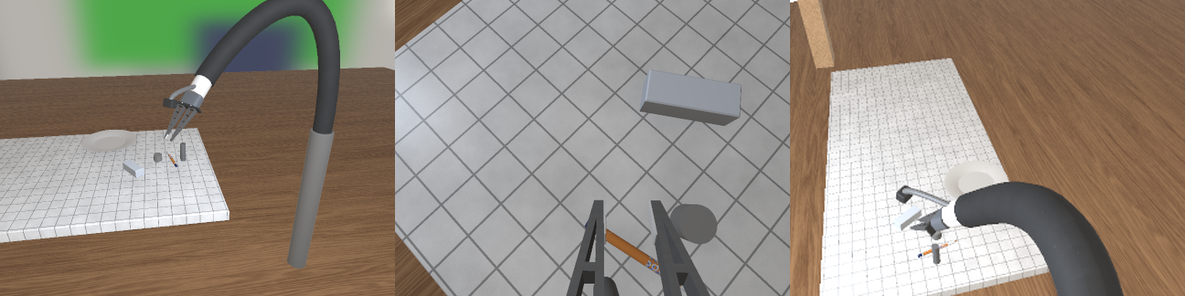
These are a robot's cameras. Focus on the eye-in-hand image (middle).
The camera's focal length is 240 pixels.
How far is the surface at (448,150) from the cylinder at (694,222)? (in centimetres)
21.1 centimetres
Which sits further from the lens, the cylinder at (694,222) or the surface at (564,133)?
the surface at (564,133)
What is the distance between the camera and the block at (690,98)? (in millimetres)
192 millimetres
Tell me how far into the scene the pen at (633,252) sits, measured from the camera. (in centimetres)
18.2 centimetres
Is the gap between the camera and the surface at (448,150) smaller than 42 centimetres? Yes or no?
yes
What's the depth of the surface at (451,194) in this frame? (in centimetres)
19.9 centimetres
